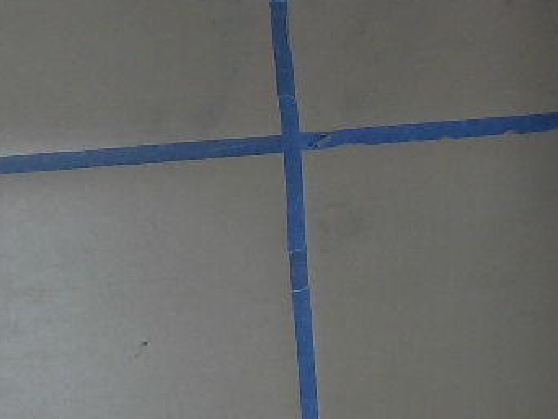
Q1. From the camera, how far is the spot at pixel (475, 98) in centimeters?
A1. 42.6 centimetres.

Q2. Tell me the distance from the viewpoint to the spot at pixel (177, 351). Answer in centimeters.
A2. 44.0 centimetres.

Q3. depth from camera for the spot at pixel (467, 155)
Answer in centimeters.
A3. 42.9 centimetres.

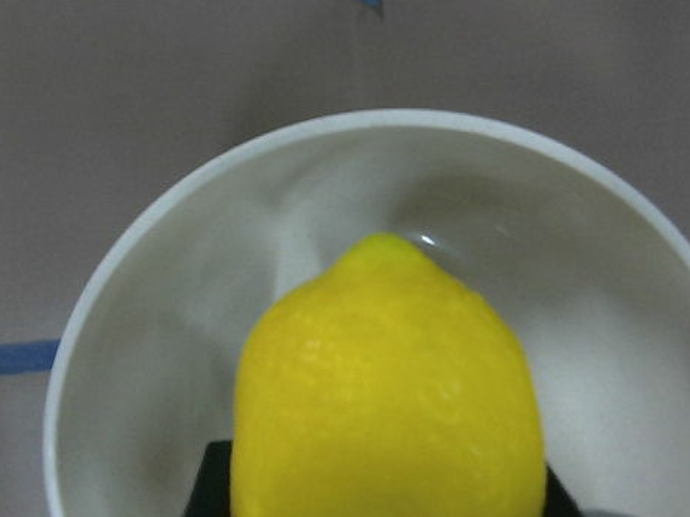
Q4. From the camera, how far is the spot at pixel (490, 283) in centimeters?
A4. 20.9 centimetres.

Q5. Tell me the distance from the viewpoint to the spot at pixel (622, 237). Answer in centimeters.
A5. 16.2 centimetres.

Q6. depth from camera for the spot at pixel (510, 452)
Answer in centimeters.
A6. 11.7 centimetres.

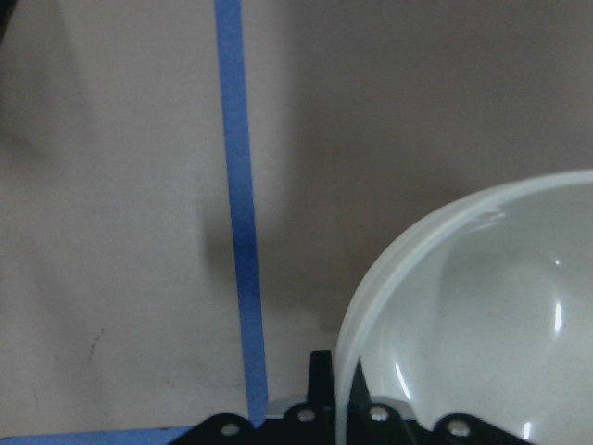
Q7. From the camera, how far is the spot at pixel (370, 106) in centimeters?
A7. 17.5 centimetres.

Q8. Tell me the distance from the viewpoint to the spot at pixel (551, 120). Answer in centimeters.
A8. 18.1 centimetres.

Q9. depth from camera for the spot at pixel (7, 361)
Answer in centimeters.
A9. 19.2 centimetres.

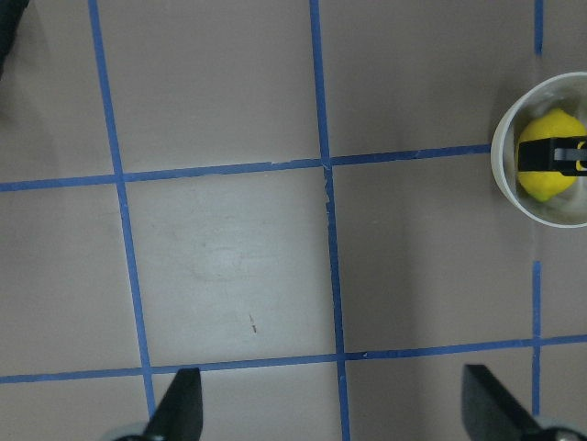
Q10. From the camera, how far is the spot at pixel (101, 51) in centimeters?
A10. 47.0 centimetres.

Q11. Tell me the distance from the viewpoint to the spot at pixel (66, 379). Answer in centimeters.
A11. 53.1 centimetres.

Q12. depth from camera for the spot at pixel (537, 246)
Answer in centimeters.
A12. 50.3 centimetres.

